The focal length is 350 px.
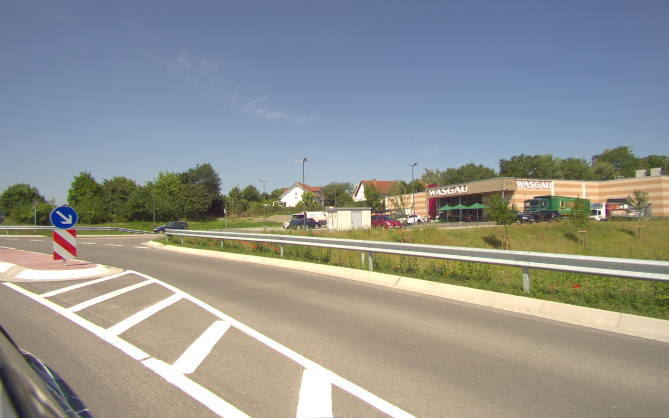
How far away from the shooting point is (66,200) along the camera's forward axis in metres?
75.6

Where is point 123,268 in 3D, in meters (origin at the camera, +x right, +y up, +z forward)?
(-6.03, -1.72, 10.18)

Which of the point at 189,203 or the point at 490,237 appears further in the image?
the point at 189,203

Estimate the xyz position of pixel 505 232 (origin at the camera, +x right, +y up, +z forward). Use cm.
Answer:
(1667, -226, 3295)

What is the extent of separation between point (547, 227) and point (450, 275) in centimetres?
2053

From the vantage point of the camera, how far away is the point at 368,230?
2762 centimetres

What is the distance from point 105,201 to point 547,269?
87.8m

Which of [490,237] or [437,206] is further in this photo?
[437,206]

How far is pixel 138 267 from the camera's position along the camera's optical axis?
1053 centimetres

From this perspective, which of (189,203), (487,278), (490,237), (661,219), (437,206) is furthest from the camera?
(189,203)

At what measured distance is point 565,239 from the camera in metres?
33.5

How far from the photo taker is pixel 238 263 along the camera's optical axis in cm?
1136

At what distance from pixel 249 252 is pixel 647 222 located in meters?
53.0

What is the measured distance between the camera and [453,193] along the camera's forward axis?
2426 inches

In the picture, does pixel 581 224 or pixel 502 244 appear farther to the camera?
pixel 581 224

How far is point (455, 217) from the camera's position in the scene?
64.5 metres

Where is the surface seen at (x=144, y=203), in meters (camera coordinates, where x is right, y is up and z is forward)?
(-36.35, 0.88, 68.47)

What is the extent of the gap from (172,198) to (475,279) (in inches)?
2731

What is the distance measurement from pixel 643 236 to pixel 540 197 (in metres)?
12.0

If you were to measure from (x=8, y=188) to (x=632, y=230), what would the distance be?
97.9 meters

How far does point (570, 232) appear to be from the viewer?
3519 cm

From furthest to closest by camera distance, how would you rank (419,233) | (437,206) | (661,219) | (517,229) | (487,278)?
(437,206), (661,219), (517,229), (419,233), (487,278)

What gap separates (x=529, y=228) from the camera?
3464 cm
